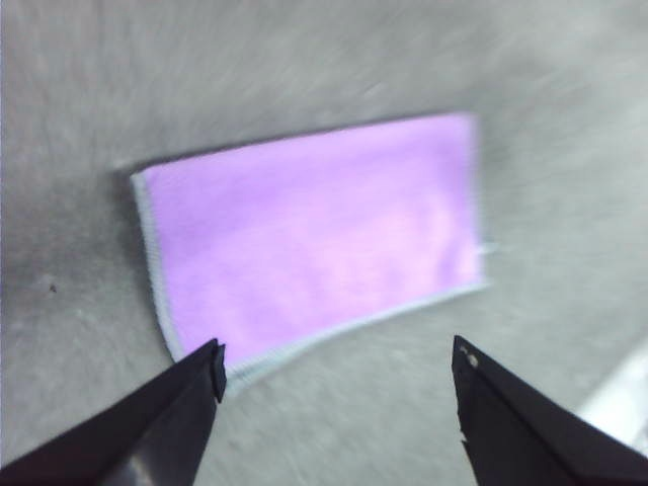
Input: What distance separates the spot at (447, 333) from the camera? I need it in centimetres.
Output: The spot at (447, 333) is at a depth of 32.8cm.
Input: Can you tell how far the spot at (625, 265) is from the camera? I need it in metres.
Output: The spot at (625, 265) lies at roughly 0.445m from the camera.
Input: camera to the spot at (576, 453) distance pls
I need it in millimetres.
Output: In camera coordinates, the spot at (576, 453) has a depth of 76mm.
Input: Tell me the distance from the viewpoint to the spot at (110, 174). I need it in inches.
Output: The spot at (110, 174) is at a depth of 9.2in.
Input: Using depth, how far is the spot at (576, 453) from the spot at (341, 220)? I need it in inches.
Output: Measured point to point, the spot at (576, 453) and the spot at (341, 220) are 8.4in apart.
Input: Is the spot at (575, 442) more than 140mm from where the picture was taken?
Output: no
